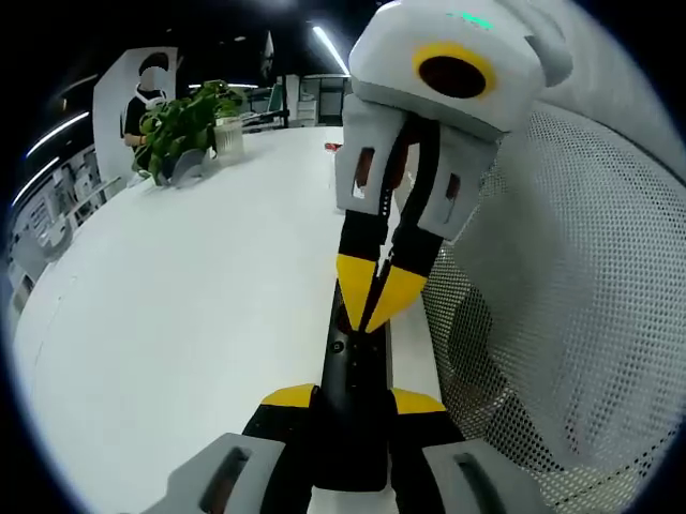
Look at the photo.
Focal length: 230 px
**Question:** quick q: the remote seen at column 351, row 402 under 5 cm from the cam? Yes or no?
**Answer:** no

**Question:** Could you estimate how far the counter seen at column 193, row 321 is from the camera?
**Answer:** 15.7 cm

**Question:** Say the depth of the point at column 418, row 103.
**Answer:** 7.8 cm

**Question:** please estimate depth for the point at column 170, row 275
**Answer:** 19.3 cm

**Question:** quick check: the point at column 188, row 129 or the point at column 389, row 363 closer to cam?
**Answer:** the point at column 389, row 363

